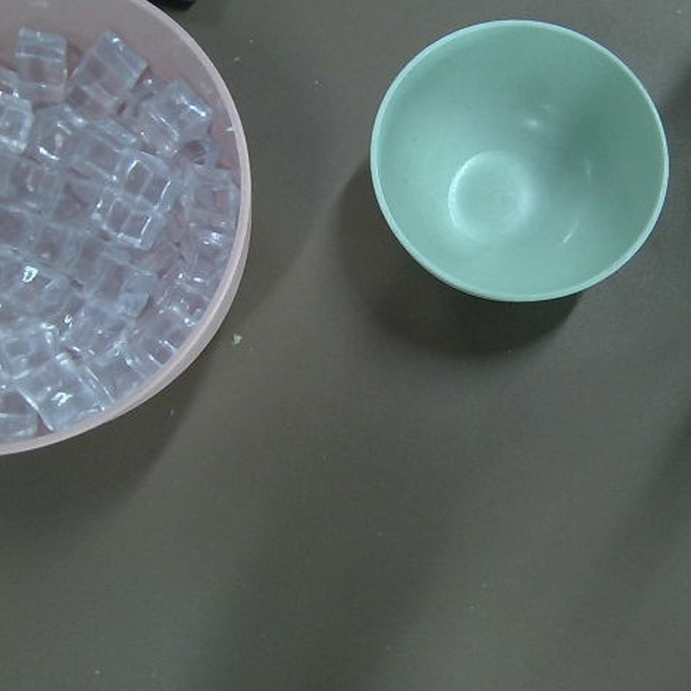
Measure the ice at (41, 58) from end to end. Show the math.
Physical span ~ 3.1 cm
Edges: (41, 31), (41, 102)
Apparent span = 102 - 31 = 71 px
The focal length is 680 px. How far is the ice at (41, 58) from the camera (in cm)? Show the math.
Depth = focal length * physical span / apparent span = 680 * 3.1 / 71 = 29.7 cm
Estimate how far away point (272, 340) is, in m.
0.351
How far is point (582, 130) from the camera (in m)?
0.341
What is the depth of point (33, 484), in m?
0.339
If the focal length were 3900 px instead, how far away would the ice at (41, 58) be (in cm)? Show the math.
Depth = focal length * physical span / apparent span = 3900 * 3.1 / 71 = 170.3 cm
